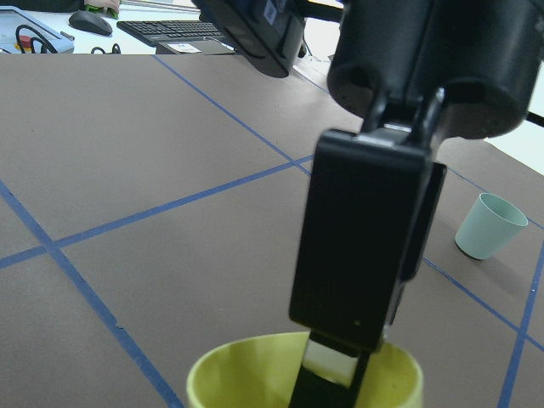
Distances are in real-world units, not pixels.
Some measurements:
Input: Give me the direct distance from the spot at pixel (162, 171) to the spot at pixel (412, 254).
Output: Approx. 43.0 cm.
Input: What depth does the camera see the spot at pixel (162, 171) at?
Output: Approx. 51.1 cm.
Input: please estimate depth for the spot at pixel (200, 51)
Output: Approx. 102.3 cm.
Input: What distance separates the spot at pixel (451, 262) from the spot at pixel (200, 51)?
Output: Approx. 79.5 cm.
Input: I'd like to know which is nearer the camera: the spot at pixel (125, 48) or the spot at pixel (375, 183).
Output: The spot at pixel (375, 183).
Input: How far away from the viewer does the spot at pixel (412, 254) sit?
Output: Approx. 12.9 cm.
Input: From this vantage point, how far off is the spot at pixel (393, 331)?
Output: Approx. 42.9 cm.
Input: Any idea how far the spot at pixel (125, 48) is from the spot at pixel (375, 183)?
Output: Approx. 105.2 cm.
